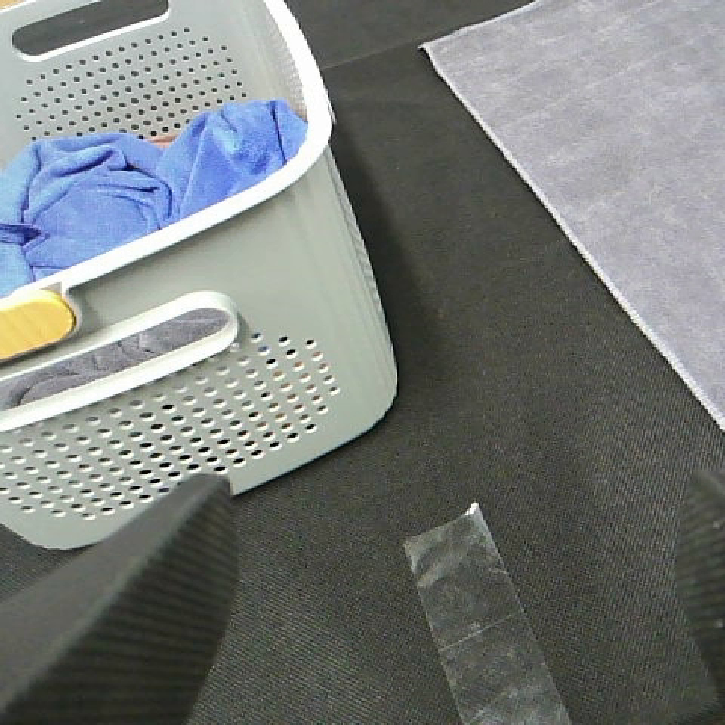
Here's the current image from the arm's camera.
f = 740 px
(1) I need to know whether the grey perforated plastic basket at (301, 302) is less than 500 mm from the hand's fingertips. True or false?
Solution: true
